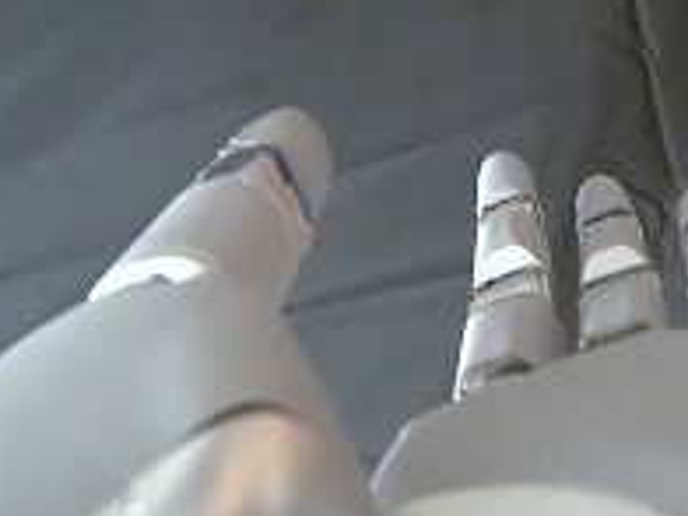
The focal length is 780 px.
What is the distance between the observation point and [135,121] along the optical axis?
0.678 m

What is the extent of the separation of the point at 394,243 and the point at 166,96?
0.230 metres

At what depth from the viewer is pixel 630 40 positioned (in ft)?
1.697

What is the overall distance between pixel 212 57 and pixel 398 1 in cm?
16.1

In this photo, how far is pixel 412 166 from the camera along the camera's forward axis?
57.6 centimetres

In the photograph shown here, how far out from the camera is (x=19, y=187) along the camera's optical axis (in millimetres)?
715

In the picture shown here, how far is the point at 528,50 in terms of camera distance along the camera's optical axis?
1.794 feet

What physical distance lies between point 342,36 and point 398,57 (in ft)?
0.167

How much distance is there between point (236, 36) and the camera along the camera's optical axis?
64.6 centimetres

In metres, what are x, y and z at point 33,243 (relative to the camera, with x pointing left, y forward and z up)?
(0.242, 0.704, 0.016)

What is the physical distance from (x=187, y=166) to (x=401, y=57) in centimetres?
19.0

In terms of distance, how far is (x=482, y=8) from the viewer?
564mm

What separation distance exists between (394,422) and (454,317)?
0.078 meters

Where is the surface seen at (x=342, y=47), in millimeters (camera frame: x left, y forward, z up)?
(-1, 608, 152)

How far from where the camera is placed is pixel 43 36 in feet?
2.375

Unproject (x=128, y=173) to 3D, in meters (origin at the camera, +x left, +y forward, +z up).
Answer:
(0.166, 0.675, 0.066)

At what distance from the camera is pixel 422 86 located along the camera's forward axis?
0.579 m
